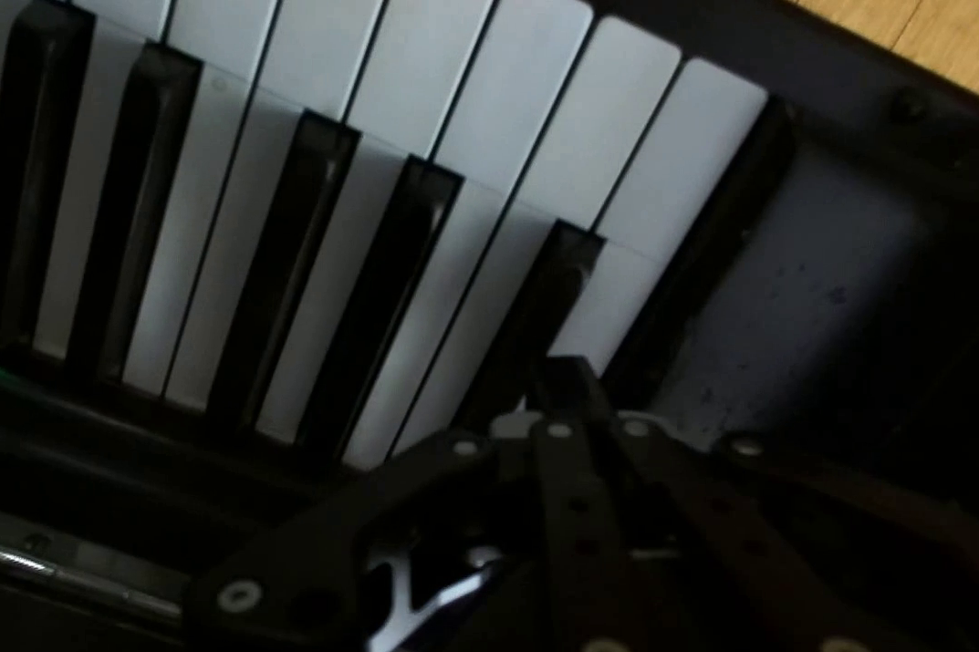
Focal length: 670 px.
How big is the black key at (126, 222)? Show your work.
Physical span ≈ 9.7 cm
Opposite edges: (88, 378), (170, 50)
Apparent span = sqrt((170 - 88)^2 + (378 - 50)^2) = 338 px
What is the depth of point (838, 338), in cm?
18.2
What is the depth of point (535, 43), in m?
0.162
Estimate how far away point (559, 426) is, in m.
0.128
